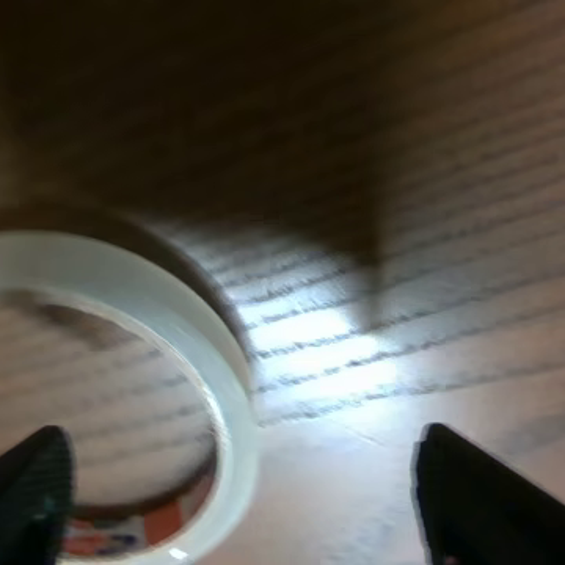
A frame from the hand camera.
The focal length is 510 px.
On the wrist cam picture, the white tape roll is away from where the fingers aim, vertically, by 1.1in up.
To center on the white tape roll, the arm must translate left.
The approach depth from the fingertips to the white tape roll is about 0.9in.
